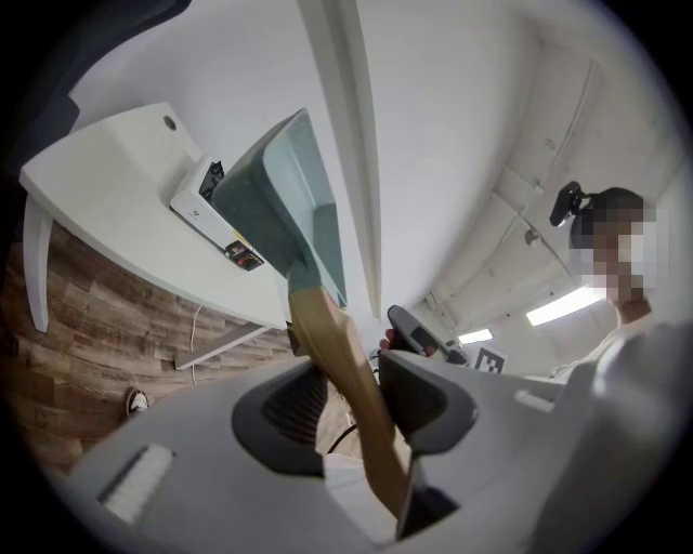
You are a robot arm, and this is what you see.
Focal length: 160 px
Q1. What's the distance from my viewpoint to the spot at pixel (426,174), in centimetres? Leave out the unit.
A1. 91.5

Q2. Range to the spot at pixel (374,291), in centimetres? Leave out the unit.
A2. 260.7

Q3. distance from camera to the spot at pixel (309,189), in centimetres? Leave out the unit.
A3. 19.7

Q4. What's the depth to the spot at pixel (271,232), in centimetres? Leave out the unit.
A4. 7.5

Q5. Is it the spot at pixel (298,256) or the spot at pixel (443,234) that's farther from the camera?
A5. spot at pixel (443,234)

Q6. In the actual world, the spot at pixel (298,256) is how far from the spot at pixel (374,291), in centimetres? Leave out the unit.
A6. 257.8

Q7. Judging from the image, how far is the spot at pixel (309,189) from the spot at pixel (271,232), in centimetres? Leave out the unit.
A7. 15.3

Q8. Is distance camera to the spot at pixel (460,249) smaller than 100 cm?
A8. No

